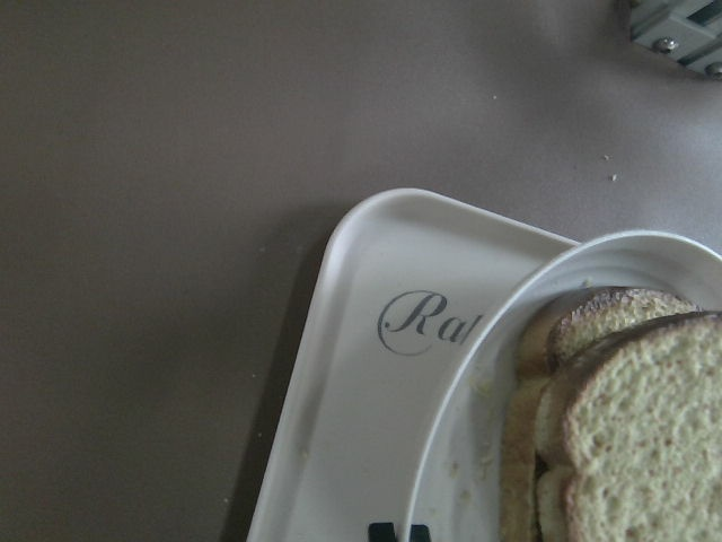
Query: Of point (126, 137) and point (693, 148), which lies nearer to the camera?
Result: point (126, 137)
Query: Roughly how far is point (693, 148) from point (126, 137) in the actual scene in inches? Roughly is fine.
Result: 10
Query: Which of point (165, 226) and point (700, 360) is at the front, depth-wise?
Result: point (700, 360)
